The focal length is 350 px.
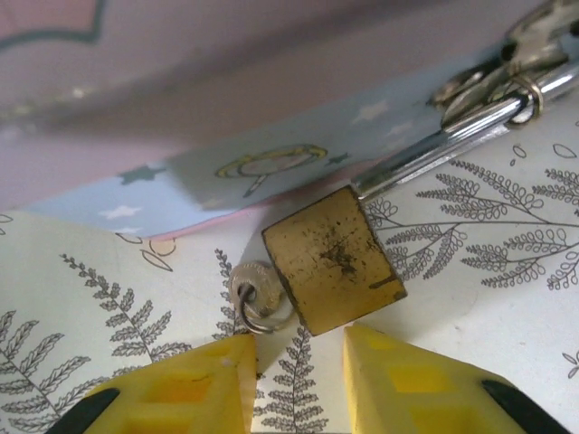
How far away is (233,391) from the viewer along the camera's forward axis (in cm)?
6.8

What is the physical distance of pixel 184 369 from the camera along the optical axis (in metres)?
0.072

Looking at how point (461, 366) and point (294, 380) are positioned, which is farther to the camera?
point (294, 380)

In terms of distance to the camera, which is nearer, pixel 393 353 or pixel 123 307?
pixel 393 353

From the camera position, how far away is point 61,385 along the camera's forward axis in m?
0.093

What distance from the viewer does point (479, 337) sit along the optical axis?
9.5cm

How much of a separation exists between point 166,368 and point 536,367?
95 millimetres

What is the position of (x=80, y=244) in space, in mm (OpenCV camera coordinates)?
(-60, 8, 99)

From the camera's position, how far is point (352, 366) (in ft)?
0.267

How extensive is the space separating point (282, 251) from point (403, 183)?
40mm

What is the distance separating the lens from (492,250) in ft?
0.323

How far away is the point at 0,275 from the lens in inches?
3.84

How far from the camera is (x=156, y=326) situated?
95 millimetres

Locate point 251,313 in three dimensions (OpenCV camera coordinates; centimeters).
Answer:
(-1.1, 2.6, 9.6)

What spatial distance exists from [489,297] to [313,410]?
57mm

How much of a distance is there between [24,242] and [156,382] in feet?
0.208
